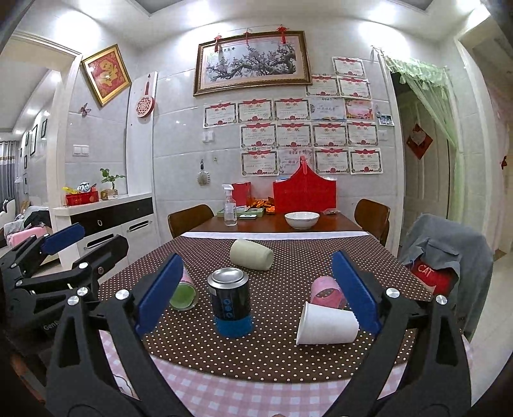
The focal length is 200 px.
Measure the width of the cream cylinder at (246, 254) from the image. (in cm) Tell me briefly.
Close to 7.1 cm.
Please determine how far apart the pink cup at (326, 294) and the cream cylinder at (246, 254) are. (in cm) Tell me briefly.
My estimate is 25.2 cm.
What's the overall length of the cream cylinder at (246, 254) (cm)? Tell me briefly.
11.8 cm, roughly.
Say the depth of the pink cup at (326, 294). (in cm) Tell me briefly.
Maybe 30.2 cm.
